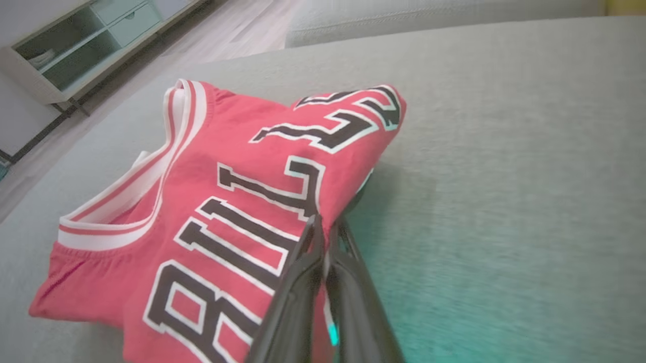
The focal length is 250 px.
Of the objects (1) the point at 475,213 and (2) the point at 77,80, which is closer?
(1) the point at 475,213

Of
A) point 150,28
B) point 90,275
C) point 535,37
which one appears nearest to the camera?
point 90,275

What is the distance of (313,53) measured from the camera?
0.308 m

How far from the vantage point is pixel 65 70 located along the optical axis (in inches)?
60.48

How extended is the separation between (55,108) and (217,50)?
1.212m

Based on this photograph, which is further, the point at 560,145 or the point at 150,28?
the point at 150,28

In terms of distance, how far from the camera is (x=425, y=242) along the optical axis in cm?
12.7

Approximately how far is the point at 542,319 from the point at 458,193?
0.220 ft

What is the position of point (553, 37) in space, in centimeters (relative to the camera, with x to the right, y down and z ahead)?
(19.5, -13.9, 19.8)

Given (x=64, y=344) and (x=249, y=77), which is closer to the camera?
(x=64, y=344)

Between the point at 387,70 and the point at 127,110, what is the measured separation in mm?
409

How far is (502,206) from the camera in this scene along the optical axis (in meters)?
0.125

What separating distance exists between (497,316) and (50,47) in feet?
8.045

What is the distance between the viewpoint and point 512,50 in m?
0.199

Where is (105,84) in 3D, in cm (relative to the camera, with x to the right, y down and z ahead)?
(-171.9, -92.1, 188.5)

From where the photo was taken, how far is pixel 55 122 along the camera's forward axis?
1655mm

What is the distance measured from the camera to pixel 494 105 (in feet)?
0.538

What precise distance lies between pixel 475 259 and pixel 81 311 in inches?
8.39

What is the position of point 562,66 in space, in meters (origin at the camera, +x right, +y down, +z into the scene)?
(0.173, -0.097, 0.170)

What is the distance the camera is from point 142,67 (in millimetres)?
1890

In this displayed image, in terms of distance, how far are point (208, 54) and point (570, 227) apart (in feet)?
6.552

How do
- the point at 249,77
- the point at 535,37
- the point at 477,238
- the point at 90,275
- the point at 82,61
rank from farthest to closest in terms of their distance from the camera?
the point at 82,61 → the point at 249,77 → the point at 535,37 → the point at 90,275 → the point at 477,238

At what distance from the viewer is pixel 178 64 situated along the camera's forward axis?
1.666 meters
